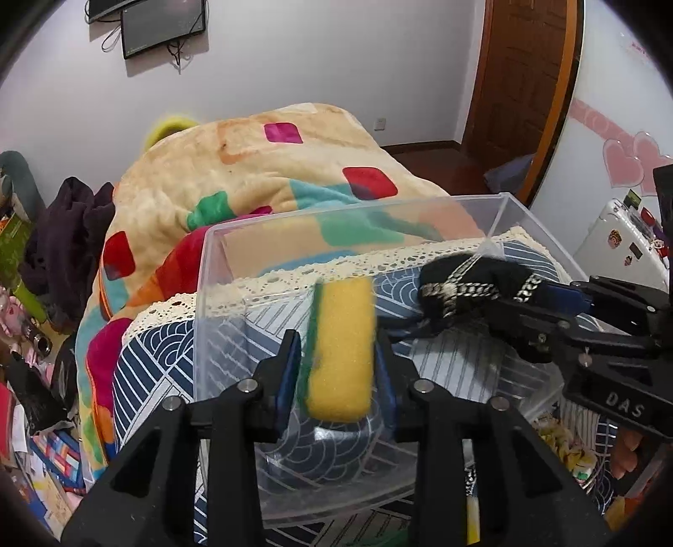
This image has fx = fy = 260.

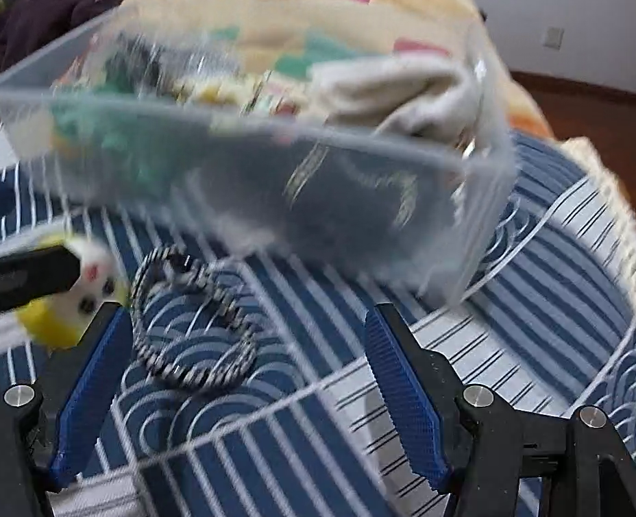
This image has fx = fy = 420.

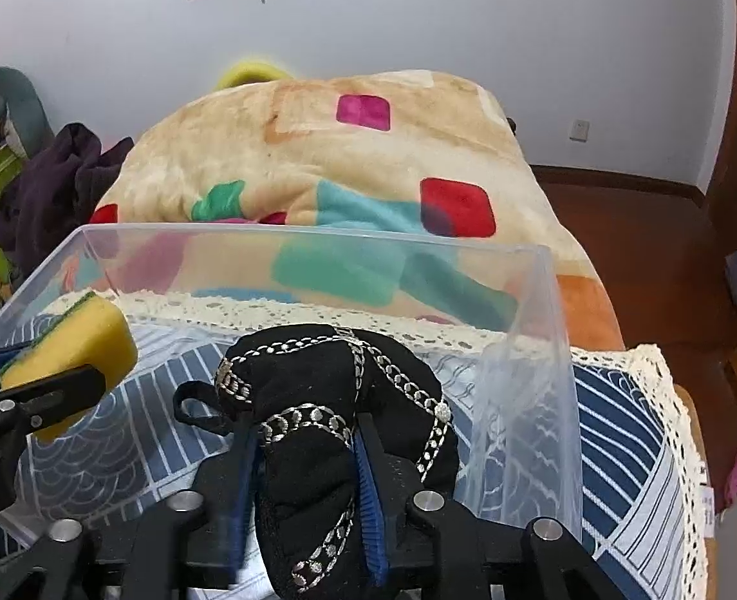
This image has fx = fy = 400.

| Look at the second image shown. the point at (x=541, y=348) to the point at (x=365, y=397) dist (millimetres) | 78 |
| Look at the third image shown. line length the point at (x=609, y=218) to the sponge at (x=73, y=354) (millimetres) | 1703 |
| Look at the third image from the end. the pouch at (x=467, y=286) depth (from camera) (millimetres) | 139 |
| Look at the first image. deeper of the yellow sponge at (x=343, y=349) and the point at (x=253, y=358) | point at (x=253, y=358) |
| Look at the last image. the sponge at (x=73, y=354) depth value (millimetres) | 120 |
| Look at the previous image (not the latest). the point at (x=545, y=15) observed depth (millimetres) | 1291 |
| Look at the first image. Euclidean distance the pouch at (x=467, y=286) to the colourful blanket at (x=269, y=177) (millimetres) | 373 |
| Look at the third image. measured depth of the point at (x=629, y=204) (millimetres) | 1455 |
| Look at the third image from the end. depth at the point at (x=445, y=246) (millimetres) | 243 |
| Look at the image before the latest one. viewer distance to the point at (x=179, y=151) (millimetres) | 155 |
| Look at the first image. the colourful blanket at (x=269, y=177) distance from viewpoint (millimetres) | 410 |
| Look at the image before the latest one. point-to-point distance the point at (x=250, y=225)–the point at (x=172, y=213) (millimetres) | 40 |
